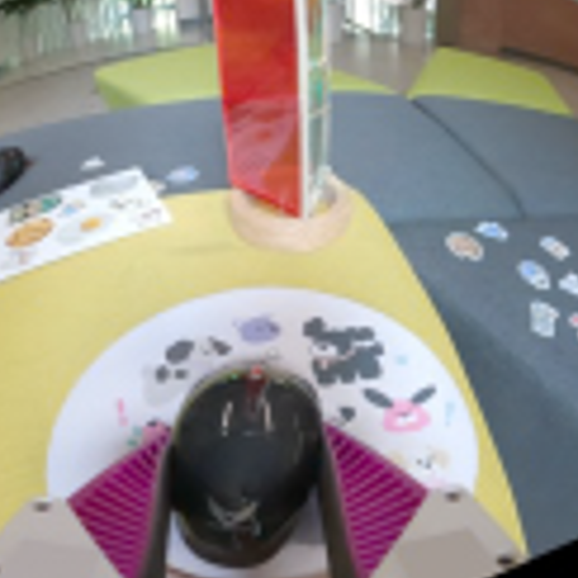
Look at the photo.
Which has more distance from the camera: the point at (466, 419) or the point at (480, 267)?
The point at (480, 267)
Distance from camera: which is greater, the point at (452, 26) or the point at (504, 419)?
The point at (452, 26)
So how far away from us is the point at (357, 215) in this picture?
35.9 cm
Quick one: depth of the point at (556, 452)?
28.1 cm
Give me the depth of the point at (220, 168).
52.7 cm
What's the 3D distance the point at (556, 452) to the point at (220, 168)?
50.9 cm
